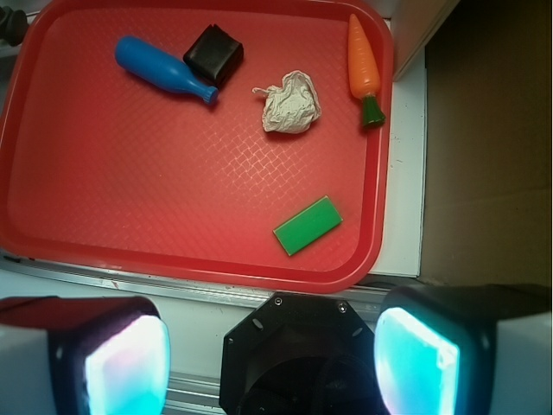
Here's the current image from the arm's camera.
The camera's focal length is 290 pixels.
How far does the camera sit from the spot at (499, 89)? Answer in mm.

193

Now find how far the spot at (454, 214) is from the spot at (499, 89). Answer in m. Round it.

0.11

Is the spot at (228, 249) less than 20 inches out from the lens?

Yes

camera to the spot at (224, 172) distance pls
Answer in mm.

304

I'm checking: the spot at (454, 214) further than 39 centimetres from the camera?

No

